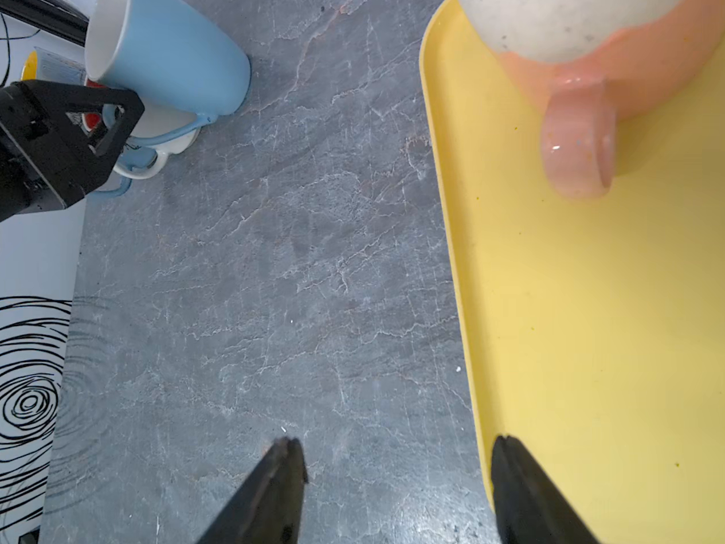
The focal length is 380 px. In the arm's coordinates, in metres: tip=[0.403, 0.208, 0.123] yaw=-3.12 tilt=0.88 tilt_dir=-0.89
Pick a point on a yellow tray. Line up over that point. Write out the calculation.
Yellow tray: pixel (712, 326)
Spot straight below the gripper: (528, 388)
Gap right in the image ~ 0.072 m
Gap up in the image ~ 0.027 m
Image right, in the arm's axes = (cos(yaw), sin(yaw)) = (cos(-3.12), sin(-3.12)) = (-1.000, -0.022)
Image up, in the arm's axes = (-sin(yaw), cos(yaw)) = (0.022, -1.000)
Move = gap right * image right + gap up * image up = 0.072 * (-1.000, -0.022) + 0.027 * (0.022, -1.000) = (-0.071, -0.029) m
Goal = tip + move = (0.403, 0.208) + (-0.071, -0.029) = (0.332, 0.179) m
Distance to move = sqrt((-0.071)**2 + (-0.029)**2) = 0.077 m
Lined up before the move (within 0.02 m)? 0.077 >= 0.02, so no
